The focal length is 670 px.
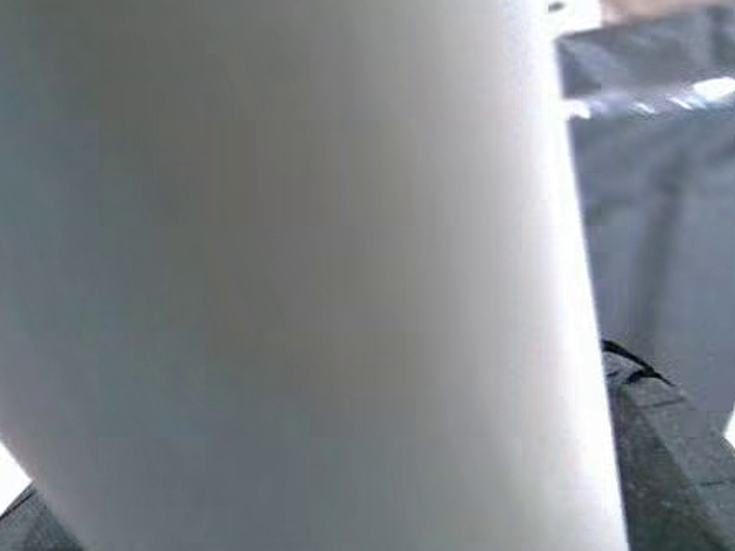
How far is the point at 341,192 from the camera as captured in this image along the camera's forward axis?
42mm

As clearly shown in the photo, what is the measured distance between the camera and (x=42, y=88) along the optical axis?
36 millimetres

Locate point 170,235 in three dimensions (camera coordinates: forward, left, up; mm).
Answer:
(41, 12, 3)

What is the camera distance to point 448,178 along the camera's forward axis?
4.4 centimetres

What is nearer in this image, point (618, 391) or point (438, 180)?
point (438, 180)

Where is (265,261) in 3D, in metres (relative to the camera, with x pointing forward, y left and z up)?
(0.042, 0.007, 0.001)

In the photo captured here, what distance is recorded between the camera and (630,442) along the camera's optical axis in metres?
0.071

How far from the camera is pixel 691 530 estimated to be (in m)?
0.063

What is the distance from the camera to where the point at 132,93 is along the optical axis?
3.7 centimetres

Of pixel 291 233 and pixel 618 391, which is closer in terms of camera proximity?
pixel 291 233

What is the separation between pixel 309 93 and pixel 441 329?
0.061 feet

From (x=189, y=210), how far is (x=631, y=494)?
0.180 ft

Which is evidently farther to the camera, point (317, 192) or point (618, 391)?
point (618, 391)

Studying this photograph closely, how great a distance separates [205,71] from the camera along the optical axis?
0.038 meters

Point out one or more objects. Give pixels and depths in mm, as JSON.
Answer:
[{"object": "leg", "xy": [279, 289], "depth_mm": 43}]

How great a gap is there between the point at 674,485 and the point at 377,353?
0.126 feet

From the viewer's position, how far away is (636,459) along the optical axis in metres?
0.070
